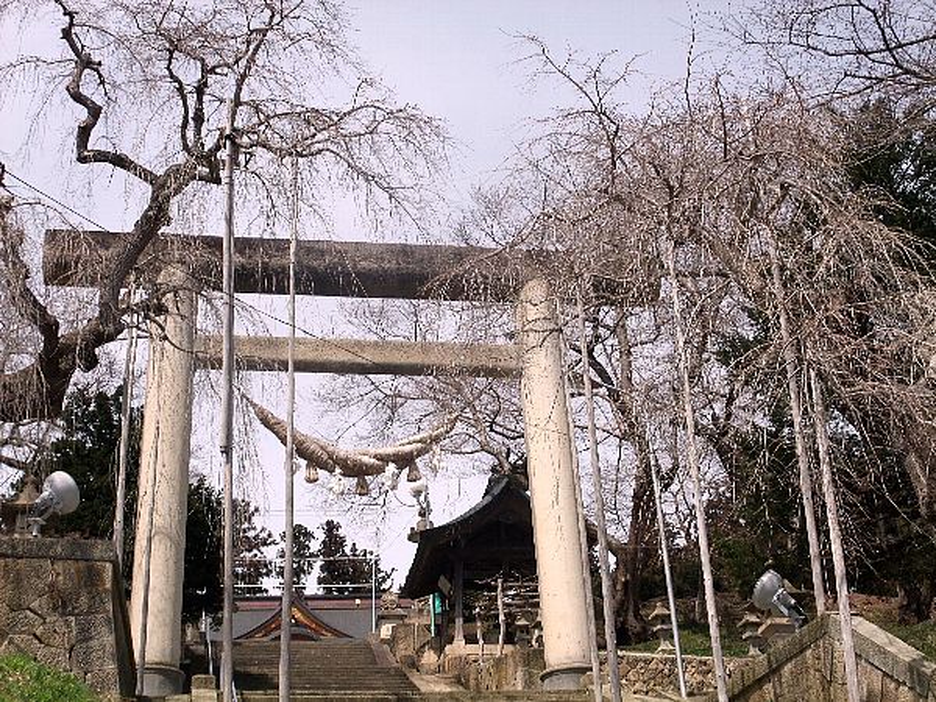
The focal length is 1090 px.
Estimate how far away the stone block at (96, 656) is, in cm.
857.8
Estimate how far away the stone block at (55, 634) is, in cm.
843.0
